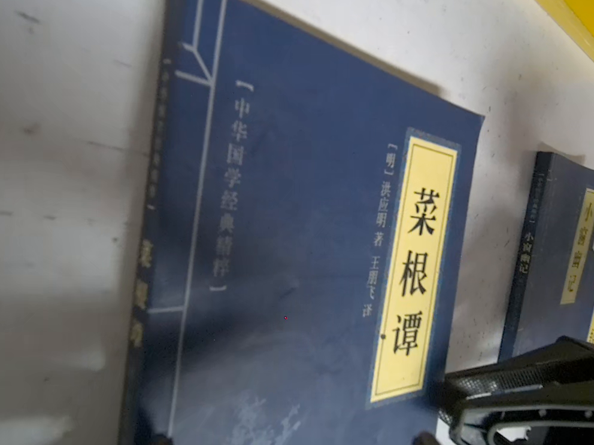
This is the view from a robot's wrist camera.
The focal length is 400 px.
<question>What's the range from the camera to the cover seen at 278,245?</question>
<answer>4.4 in</answer>
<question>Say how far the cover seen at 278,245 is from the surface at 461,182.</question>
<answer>3.6 in</answer>
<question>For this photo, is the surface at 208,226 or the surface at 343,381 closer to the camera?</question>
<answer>The surface at 208,226</answer>
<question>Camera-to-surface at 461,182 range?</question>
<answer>6.5 in</answer>
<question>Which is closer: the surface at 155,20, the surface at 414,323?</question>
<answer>The surface at 155,20</answer>
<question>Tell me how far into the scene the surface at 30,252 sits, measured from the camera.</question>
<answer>3.1 in</answer>
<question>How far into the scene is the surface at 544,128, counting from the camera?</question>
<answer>10.9 in</answer>
